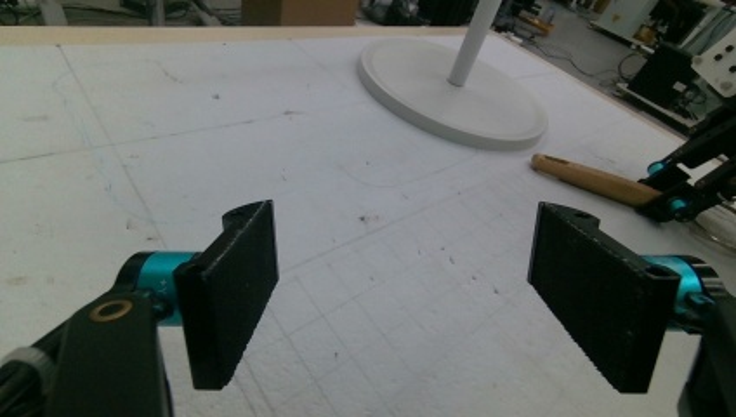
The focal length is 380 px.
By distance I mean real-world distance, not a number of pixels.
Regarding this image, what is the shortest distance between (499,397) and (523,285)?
7.7 centimetres

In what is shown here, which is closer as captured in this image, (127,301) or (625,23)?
(127,301)

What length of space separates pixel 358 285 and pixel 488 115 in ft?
0.804

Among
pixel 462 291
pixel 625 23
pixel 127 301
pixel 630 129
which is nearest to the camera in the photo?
pixel 127 301

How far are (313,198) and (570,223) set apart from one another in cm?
17.3

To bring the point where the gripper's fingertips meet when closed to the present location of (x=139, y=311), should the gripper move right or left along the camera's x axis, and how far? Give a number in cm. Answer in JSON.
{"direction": "left", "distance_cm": 4.8}

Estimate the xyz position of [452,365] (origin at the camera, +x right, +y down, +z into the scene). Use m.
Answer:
(0.040, 0.075, 0.181)

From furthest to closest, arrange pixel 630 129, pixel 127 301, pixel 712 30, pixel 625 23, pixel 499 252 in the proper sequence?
pixel 625 23 → pixel 712 30 → pixel 630 129 → pixel 499 252 → pixel 127 301

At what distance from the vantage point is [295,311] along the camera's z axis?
7.07 inches

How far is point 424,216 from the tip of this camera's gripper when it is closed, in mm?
143

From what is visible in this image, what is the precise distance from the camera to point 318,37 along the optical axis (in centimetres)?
42.7

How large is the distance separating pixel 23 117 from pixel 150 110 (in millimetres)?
66

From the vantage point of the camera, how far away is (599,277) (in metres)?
0.075

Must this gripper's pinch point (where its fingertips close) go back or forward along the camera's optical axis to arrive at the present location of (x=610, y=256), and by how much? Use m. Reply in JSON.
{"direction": "back", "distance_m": 0.041}

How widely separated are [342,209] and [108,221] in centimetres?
12.5

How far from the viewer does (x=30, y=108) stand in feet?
0.752

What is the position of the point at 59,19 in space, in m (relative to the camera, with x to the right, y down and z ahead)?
(-1.104, -0.675, 1.339)

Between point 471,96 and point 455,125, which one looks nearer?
point 455,125

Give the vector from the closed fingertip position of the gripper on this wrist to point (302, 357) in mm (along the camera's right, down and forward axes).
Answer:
(-38, 58, 52)

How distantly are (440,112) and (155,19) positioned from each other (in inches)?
46.46

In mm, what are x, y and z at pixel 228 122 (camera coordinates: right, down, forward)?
(-101, -62, 270)

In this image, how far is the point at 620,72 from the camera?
3.008 meters

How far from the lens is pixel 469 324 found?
20.1 centimetres

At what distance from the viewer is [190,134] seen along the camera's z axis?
0.250 meters

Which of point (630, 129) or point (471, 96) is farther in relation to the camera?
point (630, 129)

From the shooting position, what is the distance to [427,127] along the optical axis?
0.333 metres

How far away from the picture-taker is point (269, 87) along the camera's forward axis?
0.319m
